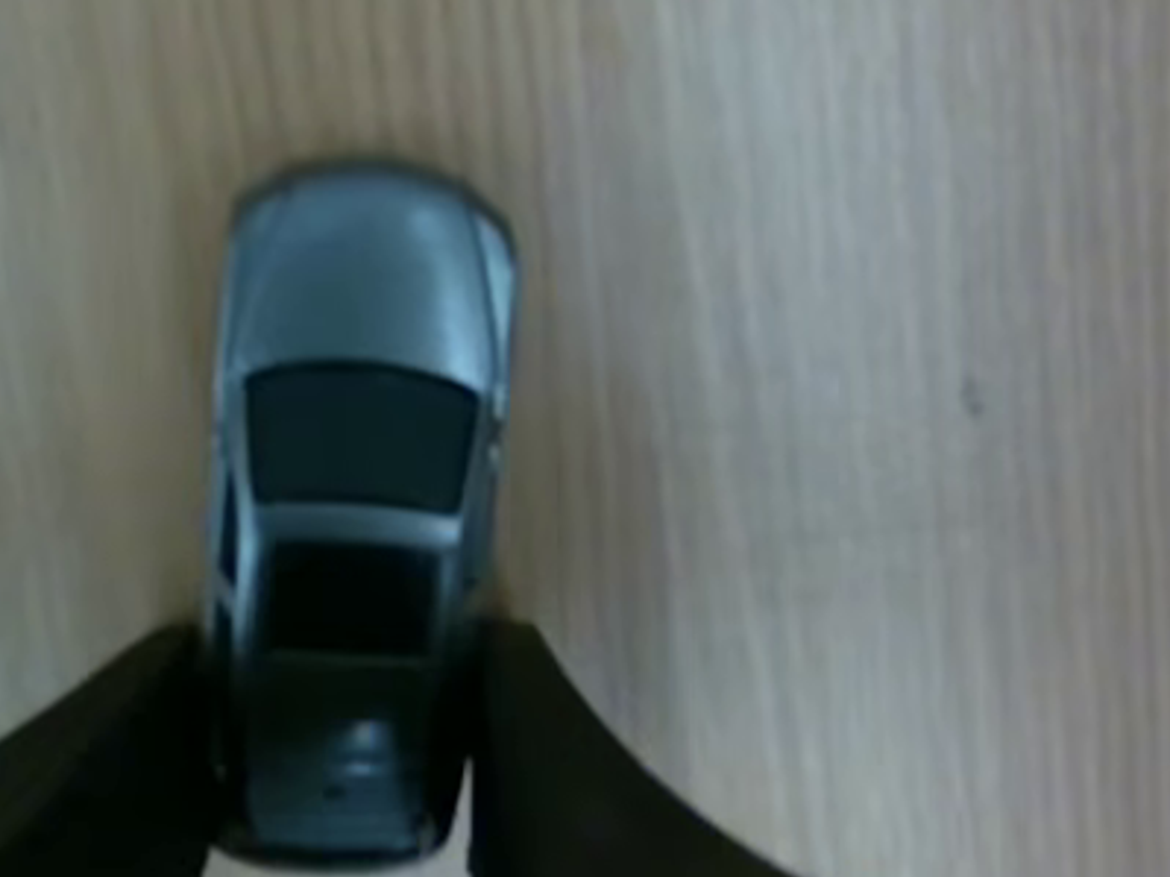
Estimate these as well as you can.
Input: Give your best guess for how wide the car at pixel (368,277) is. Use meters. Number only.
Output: 0.024
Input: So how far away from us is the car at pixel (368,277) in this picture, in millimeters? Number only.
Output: 96
